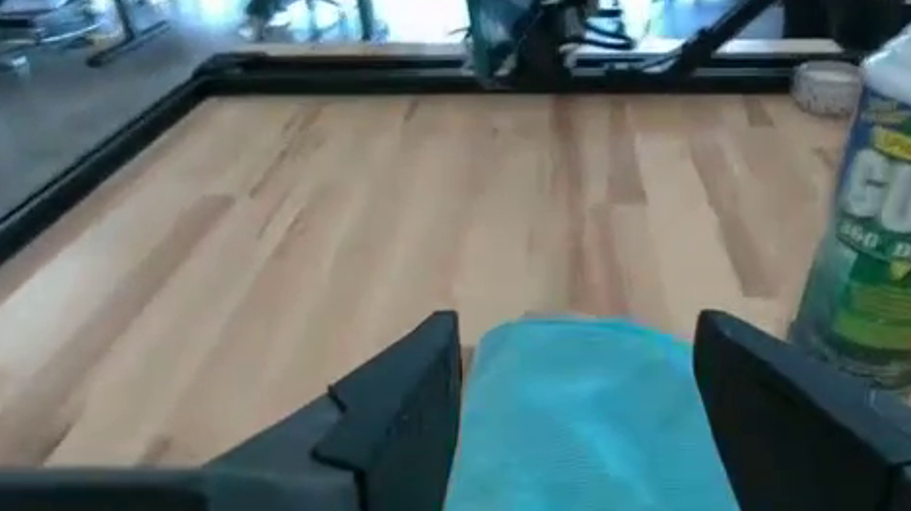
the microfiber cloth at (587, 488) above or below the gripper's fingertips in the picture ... below
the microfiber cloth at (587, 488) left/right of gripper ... right
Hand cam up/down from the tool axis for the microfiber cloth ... down
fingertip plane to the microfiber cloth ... 4.4 inches
